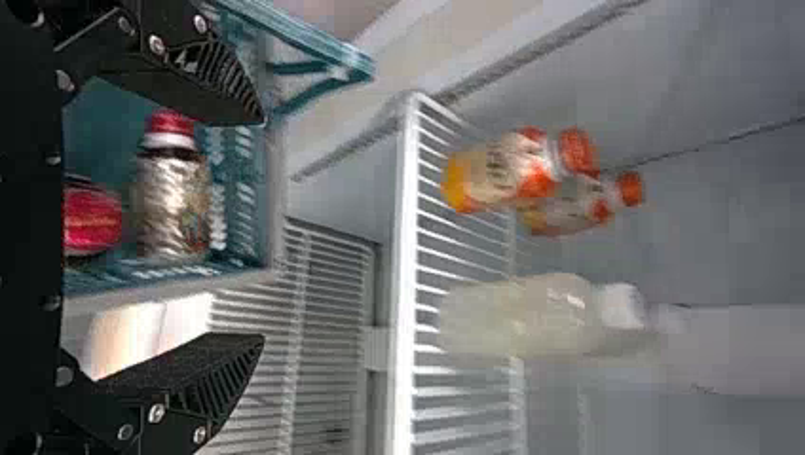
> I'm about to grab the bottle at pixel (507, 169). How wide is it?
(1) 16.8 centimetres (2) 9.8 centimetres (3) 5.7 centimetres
(3) 5.7 centimetres
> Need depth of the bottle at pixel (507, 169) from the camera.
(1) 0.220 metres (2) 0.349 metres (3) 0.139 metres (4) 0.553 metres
(2) 0.349 metres
